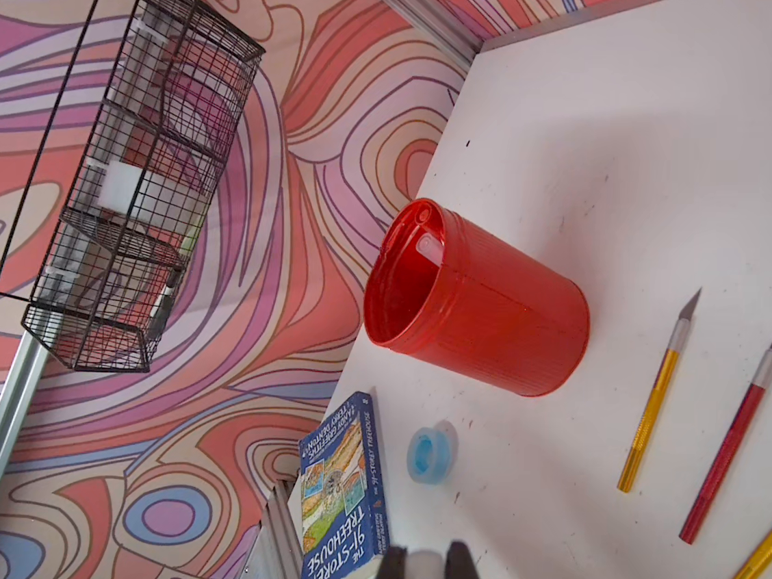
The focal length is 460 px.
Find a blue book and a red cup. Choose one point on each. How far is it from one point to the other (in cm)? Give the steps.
Blue book: pixel (345, 525), depth ≈ 52.3 cm
Red cup: pixel (464, 303), depth ≈ 30.3 cm
Gap in the image plane ≈ 26.2 cm
Depth gap = 52.3 - 30.3 = 22.0 cm
Distance = √(gap in the image plane² + depth gap²) = √(26.2² + 22.0²) = 34.2 cm
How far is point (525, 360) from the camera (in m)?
0.348
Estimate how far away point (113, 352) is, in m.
0.562
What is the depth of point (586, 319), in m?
0.374
